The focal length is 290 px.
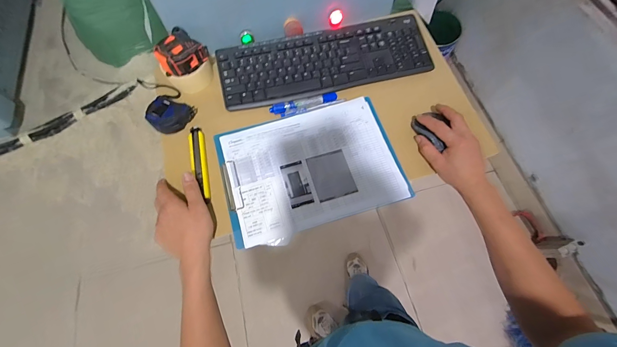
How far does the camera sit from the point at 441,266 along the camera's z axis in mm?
1457

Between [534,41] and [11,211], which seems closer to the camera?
[534,41]

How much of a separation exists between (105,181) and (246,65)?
162.6 cm

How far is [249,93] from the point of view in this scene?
565mm

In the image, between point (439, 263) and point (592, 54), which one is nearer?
point (592, 54)

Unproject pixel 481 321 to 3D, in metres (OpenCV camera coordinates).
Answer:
(0.800, 0.684, 1.328)

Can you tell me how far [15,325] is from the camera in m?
1.461

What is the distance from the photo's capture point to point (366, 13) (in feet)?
2.116

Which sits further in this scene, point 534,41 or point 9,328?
point 9,328

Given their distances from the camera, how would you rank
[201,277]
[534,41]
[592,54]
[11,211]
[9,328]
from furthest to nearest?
[11,211]
[9,328]
[534,41]
[592,54]
[201,277]

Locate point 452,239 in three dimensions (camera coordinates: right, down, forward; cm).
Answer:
(72.5, 33.3, 144.3)

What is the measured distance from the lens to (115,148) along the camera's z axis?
1.824 metres

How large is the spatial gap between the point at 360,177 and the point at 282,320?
1.135 meters

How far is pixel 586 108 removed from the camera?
45.82 inches

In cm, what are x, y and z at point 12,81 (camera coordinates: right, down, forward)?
(-197.9, -61.3, 191.8)

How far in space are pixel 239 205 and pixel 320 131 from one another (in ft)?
0.676

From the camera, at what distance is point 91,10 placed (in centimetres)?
182.6

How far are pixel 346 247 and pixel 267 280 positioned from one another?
0.443m

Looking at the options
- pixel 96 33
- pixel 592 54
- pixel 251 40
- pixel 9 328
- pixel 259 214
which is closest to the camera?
pixel 259 214

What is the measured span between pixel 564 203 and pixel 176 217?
5.400 feet

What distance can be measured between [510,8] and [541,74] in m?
0.361

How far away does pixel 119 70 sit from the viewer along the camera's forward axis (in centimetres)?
205.3

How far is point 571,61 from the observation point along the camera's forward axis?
3.820 feet
